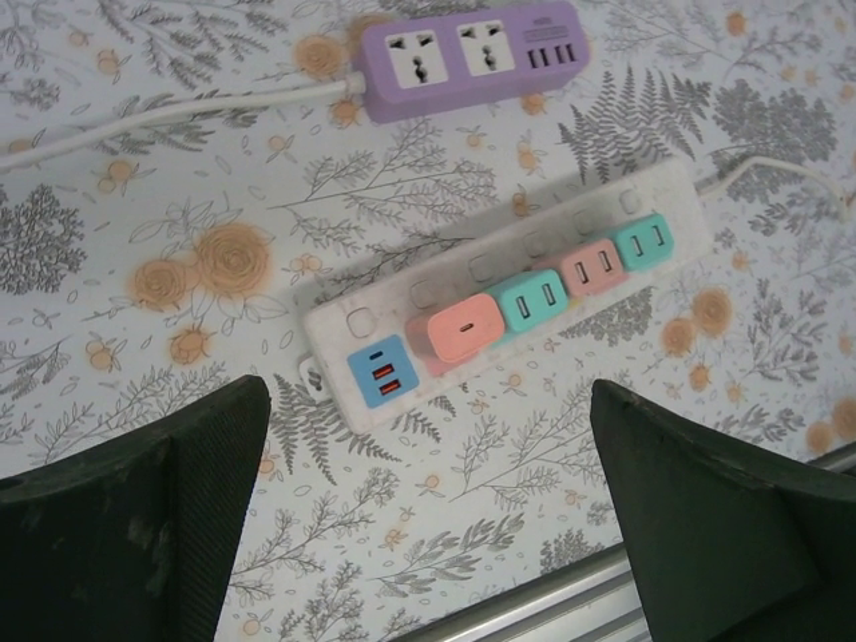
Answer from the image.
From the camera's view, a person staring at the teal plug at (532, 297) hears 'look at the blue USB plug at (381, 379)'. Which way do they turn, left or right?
Left.
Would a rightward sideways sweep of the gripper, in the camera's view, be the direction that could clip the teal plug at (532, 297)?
Yes.
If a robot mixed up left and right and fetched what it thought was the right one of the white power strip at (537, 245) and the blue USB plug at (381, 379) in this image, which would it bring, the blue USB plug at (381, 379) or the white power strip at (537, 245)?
The blue USB plug.
